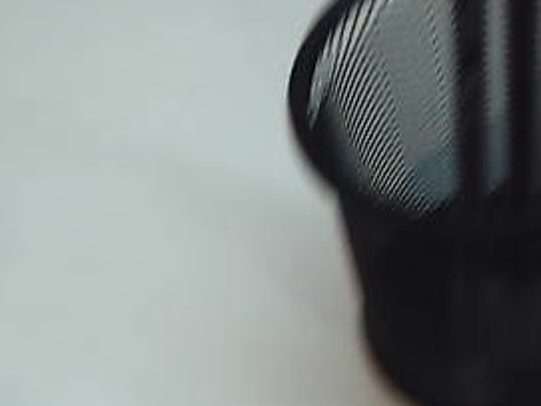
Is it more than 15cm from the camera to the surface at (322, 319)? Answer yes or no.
yes
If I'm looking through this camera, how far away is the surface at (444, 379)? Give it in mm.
260mm
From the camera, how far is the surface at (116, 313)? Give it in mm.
316mm
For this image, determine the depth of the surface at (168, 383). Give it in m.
0.294m
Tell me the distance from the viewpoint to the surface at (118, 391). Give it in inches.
11.7in
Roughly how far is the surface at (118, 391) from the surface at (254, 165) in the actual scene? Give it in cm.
9.9cm
